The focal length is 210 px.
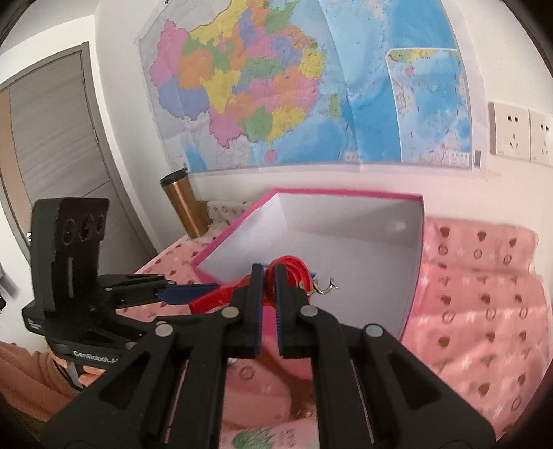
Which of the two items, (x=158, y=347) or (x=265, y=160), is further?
(x=265, y=160)

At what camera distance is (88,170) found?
100.5cm

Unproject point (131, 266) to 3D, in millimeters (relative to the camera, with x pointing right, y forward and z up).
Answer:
(-1012, 1310, -369)

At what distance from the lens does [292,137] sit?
40.0 cm

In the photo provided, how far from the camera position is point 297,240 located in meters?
0.445

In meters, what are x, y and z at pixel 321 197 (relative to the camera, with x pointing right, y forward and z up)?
(0.099, 0.382, 0.035)

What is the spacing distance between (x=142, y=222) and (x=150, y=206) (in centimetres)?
24.5

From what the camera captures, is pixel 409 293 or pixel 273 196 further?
pixel 273 196

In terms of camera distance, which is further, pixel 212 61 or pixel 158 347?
pixel 212 61

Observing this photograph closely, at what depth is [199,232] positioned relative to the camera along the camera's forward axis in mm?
604

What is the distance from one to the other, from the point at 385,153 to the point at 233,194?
0.425 meters

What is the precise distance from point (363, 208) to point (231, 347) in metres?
0.335

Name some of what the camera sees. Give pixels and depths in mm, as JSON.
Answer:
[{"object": "map", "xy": [311, 86], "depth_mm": 319}, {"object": "tumbler", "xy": [183, 207], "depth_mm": 557}]

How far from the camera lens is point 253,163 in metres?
0.499

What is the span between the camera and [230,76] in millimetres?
399

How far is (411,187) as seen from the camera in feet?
0.999

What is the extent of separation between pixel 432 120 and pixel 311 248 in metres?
0.322

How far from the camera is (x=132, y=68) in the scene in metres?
0.617
